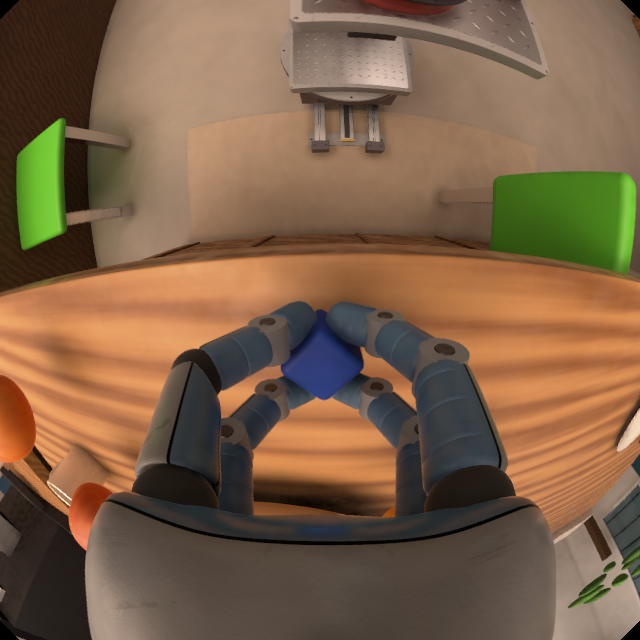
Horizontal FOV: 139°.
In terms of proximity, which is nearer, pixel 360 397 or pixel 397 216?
pixel 360 397

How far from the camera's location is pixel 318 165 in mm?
950

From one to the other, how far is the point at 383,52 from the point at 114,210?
4.111ft

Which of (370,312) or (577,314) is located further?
(577,314)

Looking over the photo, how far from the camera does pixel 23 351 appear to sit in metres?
0.199

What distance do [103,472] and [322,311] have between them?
0.457 meters

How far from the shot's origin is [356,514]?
0.927 feet

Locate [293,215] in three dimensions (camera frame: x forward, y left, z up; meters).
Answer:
(1.037, 0.110, 0.434)

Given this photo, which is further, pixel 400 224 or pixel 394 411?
pixel 400 224

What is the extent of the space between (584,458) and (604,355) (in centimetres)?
30.9

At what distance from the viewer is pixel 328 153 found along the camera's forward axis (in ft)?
3.047

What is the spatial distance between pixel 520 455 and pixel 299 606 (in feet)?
1.240

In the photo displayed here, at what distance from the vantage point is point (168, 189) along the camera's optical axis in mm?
982

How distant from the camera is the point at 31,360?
204 mm

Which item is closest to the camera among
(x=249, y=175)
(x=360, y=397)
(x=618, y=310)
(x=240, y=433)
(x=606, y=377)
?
(x=240, y=433)

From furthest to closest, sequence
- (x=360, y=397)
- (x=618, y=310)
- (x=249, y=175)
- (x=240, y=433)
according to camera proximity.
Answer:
(x=249, y=175)
(x=618, y=310)
(x=360, y=397)
(x=240, y=433)

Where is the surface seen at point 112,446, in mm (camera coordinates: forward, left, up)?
(252, 281, -172)

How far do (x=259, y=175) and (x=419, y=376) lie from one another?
3.678 feet

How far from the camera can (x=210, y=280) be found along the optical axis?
162mm

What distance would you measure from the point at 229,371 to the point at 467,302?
158 millimetres

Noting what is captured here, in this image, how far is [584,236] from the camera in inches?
10.88

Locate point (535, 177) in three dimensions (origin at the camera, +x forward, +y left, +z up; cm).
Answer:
(37.2, -45.8, 30.3)

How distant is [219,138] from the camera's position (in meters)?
0.893
